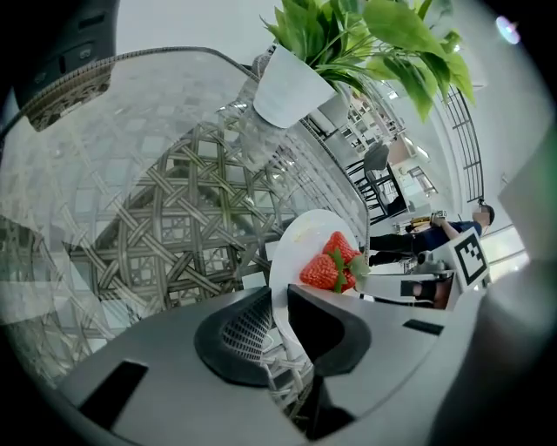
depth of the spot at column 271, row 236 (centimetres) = 13.8
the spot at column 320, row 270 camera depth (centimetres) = 13.3
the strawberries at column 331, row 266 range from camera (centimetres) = 13.1
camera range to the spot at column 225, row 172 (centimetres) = 12.5
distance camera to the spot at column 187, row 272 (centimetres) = 8.5
